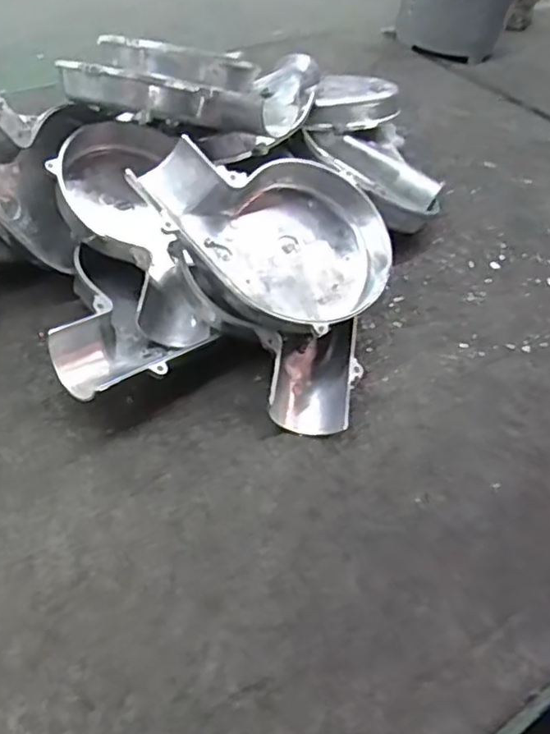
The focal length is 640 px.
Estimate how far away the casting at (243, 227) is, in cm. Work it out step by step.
Opposite edges: (182, 136), (325, 333)
Physical span ≈ 19.1 cm
Apparent span = √((325 - 182)² + (333 - 136)²) = 243 px
Distance from the camera = focal length · physical span / apparent span = 640 · 19.1 / 243 = 50.3 cm
